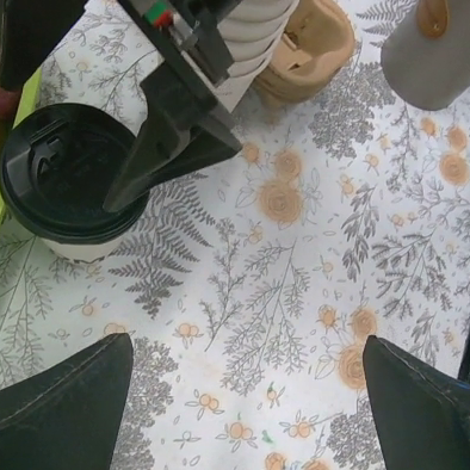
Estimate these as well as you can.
### How far is it, along the gripper's heading, from the fingertips to the black lid? I need it in cm. Round it.
16

### Need the left-right offset of the black lid wrt the fingertips. I need it in cm. Round it. Positive means right.
-11

